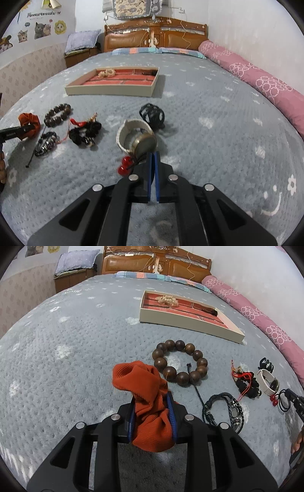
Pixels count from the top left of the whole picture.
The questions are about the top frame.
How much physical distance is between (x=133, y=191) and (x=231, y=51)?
155.5 centimetres

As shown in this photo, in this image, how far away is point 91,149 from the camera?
17.5 cm

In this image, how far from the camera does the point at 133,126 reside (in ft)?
0.700

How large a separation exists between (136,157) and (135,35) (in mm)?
1995

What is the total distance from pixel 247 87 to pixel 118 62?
0.895 m

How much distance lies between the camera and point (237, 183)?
0.389 feet

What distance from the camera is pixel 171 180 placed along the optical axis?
0.074 metres

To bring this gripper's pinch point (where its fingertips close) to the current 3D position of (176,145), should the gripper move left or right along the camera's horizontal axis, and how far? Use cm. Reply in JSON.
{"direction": "right", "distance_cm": 3.8}

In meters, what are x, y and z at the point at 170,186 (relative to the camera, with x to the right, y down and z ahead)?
(0.013, 0.043, 0.072)

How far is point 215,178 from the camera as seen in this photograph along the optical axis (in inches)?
5.19

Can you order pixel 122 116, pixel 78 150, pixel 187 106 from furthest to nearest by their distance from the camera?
pixel 187 106 → pixel 122 116 → pixel 78 150

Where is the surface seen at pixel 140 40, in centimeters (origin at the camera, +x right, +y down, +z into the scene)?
(-19.7, -134.1, 150.2)

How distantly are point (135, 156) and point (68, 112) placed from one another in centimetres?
23.3

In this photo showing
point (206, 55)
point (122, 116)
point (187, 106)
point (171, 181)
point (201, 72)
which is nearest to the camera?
point (171, 181)

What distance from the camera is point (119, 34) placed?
4.894 feet

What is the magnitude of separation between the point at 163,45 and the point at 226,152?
6.243 ft

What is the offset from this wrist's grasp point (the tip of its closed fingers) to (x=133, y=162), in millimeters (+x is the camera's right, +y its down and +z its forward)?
(-27, 17, 25)

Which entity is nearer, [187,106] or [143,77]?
[187,106]

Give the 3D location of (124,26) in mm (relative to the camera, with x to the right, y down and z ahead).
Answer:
(-470, -1682, 1445)

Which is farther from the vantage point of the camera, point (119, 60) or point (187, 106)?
point (119, 60)

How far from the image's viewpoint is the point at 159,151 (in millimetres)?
178

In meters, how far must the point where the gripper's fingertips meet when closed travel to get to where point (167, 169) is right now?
0.040

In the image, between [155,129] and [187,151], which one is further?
[155,129]

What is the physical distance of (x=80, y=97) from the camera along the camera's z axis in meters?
0.326

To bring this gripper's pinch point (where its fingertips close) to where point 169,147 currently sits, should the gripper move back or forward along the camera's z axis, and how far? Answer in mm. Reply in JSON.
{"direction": "forward", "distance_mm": 55}

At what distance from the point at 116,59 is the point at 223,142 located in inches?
44.21

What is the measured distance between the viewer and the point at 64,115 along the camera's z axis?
23.5 cm
